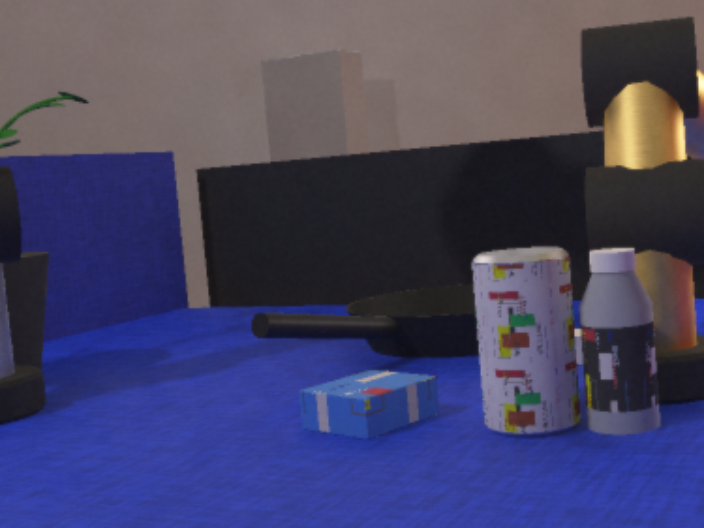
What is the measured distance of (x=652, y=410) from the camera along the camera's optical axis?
2.159 ft

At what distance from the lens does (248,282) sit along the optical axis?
1.650 metres

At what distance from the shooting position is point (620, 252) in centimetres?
65.3

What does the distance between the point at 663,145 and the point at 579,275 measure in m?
0.644

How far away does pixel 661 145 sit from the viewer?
0.742 m

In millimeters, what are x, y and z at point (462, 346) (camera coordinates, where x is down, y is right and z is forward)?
(80, 108, 973)

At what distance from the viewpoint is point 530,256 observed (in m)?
0.656

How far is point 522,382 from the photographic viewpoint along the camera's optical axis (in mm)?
662

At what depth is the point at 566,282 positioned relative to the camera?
667 mm

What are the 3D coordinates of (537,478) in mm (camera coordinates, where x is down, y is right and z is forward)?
(124, 108, 584)

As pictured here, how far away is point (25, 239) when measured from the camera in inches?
52.74

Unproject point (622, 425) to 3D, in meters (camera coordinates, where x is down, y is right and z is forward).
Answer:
(0.106, 0.177, 0.655)

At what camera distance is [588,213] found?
73.2 centimetres
